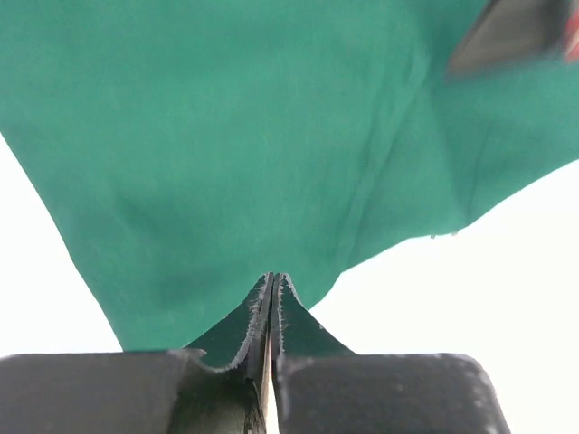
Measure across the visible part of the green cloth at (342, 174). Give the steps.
Physical span ≈ 41.7 cm
Endpoints: (27, 174), (545, 174)
Span in the image = 545 − 27 = 518 px
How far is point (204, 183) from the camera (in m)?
0.24
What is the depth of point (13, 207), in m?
0.24
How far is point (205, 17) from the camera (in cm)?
22.2
